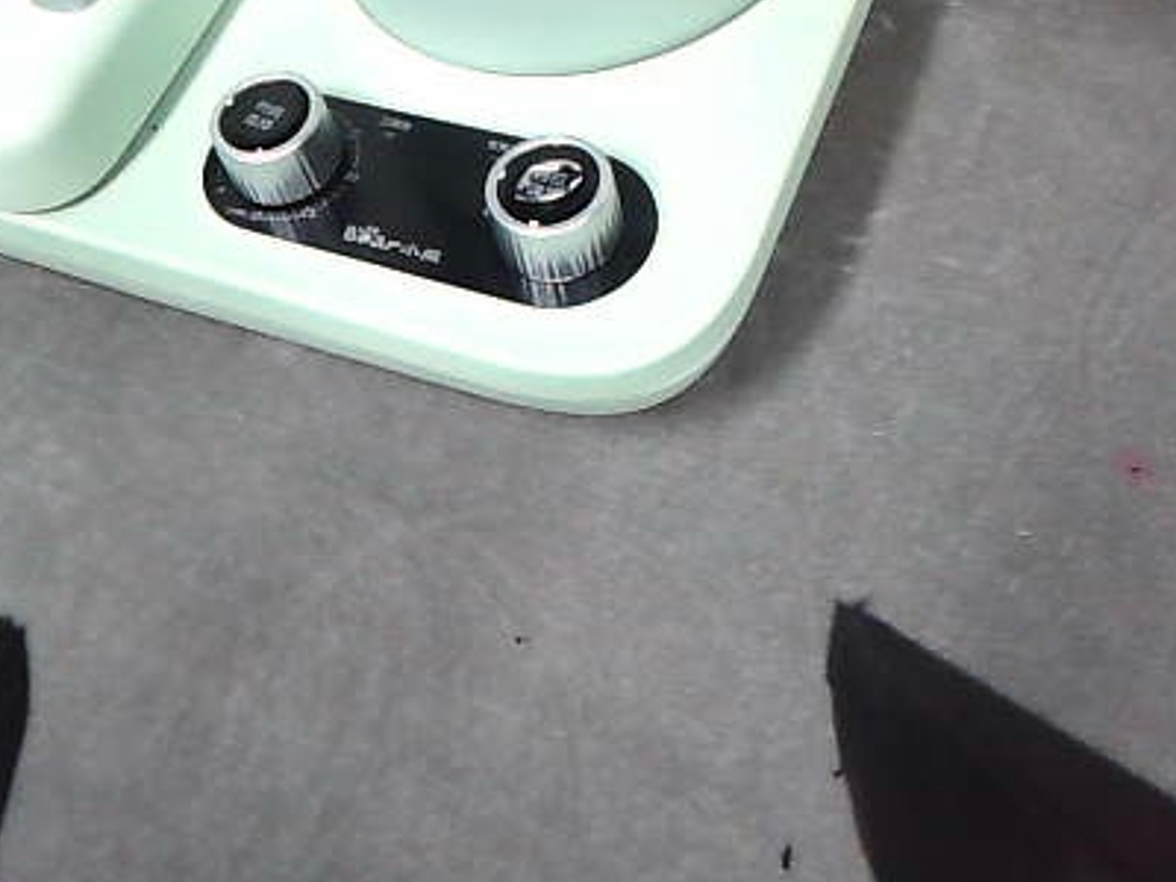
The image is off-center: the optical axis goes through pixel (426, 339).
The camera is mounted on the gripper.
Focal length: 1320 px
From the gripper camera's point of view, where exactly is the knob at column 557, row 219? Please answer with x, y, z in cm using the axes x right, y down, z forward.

(3.2, -3.0, 32.9)

